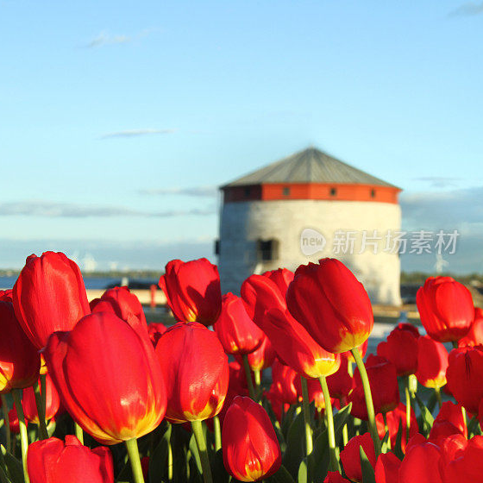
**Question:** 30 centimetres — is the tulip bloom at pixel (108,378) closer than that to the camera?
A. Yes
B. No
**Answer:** B.

